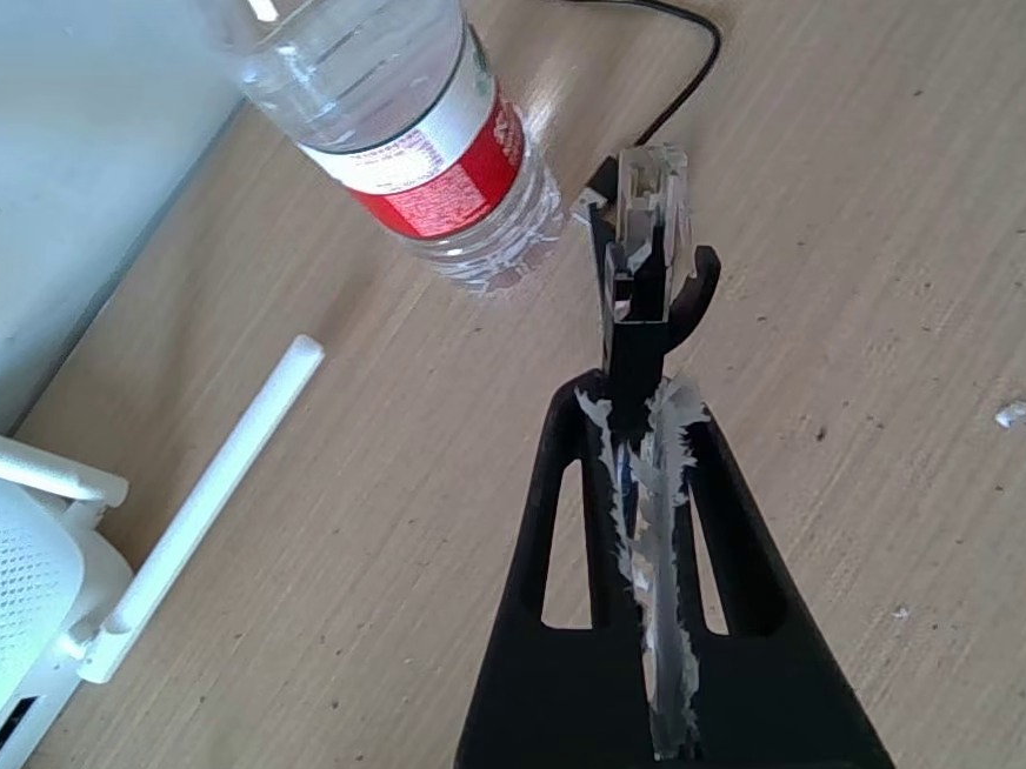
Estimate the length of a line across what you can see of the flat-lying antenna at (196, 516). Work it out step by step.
Real span ~ 17.6 cm
Endpoints: (84, 680), (317, 343)
Apparent span = sqrt((317 - 84)**2 + (680 - 343)**2) = 410 px
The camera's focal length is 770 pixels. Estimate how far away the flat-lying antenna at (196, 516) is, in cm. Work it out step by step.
Distance = focal length * real span / apparent span = 770 * 17.6 / 410 = 33.1 cm
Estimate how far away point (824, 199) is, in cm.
29.7
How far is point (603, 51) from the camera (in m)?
0.338
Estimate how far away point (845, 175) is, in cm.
29.7
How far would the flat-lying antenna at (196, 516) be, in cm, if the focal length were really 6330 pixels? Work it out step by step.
Distance = focal length * real span / apparent span = 6330 * 17.6 / 410 = 271.7 cm
